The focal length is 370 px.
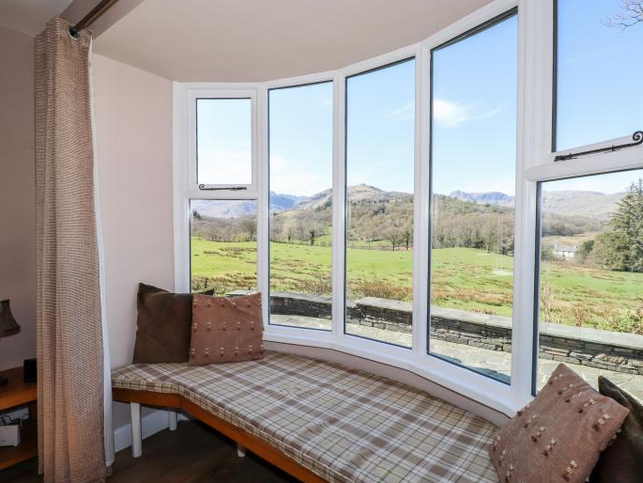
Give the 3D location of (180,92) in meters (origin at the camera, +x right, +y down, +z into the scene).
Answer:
(-1.02, -1.07, 2.63)

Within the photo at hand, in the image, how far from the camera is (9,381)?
198 cm

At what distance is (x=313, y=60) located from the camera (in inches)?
88.7

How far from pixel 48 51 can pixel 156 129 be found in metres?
0.76

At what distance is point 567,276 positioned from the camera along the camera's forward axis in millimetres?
1466

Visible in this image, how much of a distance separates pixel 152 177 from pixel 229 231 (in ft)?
2.13

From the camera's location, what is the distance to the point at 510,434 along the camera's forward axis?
1310 millimetres

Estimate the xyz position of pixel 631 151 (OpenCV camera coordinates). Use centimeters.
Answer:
(101, -29, 120)

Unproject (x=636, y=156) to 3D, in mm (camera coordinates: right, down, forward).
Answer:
(1017, -274, 1188)

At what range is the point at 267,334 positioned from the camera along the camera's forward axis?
2643 mm

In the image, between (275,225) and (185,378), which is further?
(275,225)

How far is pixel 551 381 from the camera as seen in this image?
133cm

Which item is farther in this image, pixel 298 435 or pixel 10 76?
pixel 10 76

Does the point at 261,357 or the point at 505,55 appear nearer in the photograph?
the point at 505,55

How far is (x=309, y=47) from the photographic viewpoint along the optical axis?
209 cm

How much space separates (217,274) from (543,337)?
2.12 meters

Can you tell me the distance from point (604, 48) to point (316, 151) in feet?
5.30

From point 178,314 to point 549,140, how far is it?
221cm

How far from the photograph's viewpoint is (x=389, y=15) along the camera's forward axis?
1.75 m

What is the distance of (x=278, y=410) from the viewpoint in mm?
1730

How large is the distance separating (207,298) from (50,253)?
891 mm
